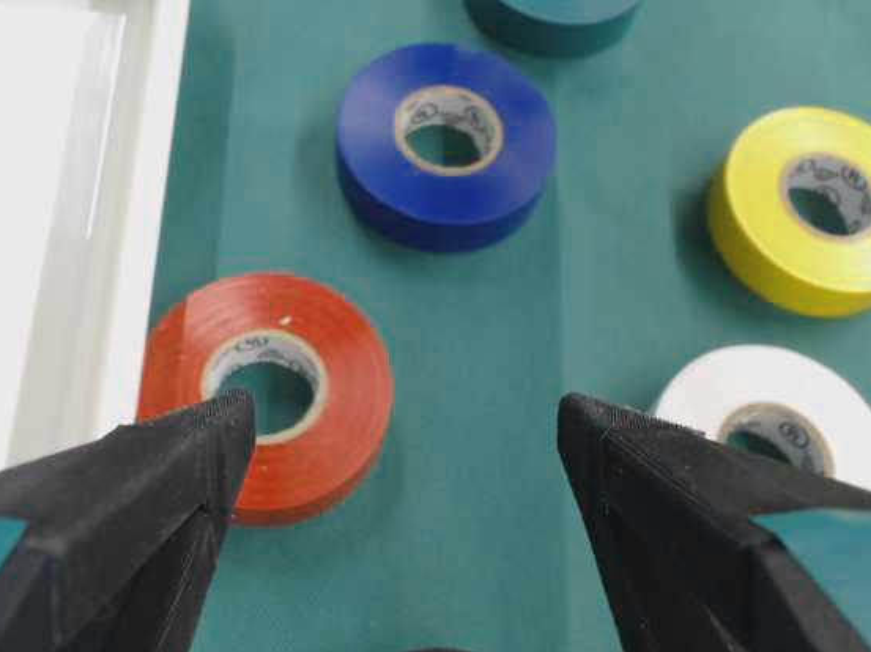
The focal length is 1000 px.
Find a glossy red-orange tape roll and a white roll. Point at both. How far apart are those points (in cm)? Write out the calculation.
Glossy red-orange tape roll: at (289, 322), depth ≈ 30.0 cm
White roll: at (775, 394), depth ≈ 30.8 cm
Difference across the image ≈ 15.0 cm
Depth difference = 30.8 − 30.0 = 0.8 cm
Total distance = √(difference across the image² + depth difference²) = √(15.0² + 0.8²) = 15.0 cm
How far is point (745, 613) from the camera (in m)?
0.093
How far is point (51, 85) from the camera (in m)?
0.346
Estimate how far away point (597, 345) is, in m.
0.330
